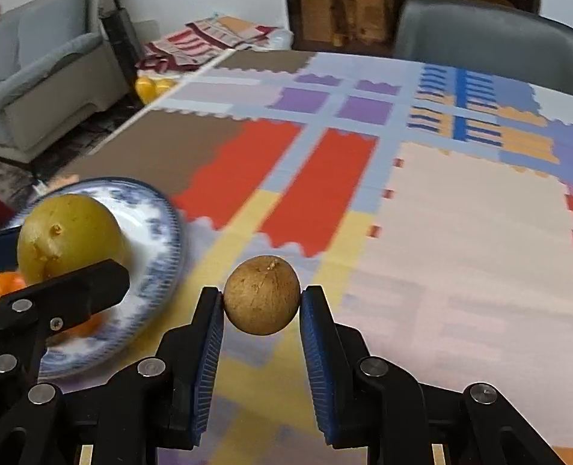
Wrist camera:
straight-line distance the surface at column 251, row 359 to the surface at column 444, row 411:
17 centimeters.
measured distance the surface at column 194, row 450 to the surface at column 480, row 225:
27 centimeters.
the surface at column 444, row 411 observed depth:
7 centimeters.
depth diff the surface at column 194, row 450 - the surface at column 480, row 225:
-10 centimeters.
